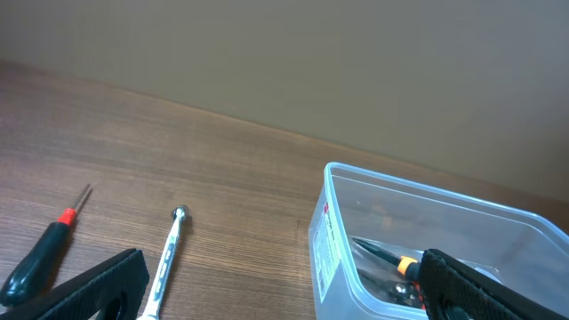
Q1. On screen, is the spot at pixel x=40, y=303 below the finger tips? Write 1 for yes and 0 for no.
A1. 1

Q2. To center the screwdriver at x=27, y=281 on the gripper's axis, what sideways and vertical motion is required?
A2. left 193 millimeters, down 103 millimeters

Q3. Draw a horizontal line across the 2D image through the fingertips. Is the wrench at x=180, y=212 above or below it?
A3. above

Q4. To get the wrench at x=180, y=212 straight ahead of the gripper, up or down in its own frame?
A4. down

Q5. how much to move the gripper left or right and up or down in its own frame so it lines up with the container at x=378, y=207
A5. right 118 millimeters, down 142 millimeters

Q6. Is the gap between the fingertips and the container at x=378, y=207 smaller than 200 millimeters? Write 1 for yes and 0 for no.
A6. 0

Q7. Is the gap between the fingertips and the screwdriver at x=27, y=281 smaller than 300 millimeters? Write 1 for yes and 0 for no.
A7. 1

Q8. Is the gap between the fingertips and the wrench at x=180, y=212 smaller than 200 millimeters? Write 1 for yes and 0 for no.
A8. 0

